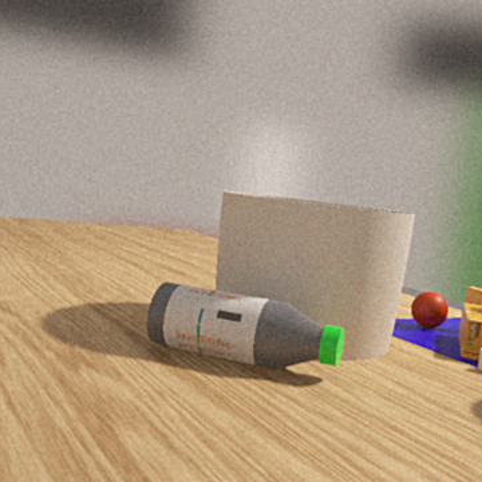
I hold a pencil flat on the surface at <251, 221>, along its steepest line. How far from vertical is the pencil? 1 degree
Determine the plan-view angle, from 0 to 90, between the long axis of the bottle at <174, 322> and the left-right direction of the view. 19 degrees
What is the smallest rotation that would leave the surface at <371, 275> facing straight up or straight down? 88 degrees
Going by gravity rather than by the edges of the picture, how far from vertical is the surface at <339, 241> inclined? 1 degree
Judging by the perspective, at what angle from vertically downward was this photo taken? 85 degrees
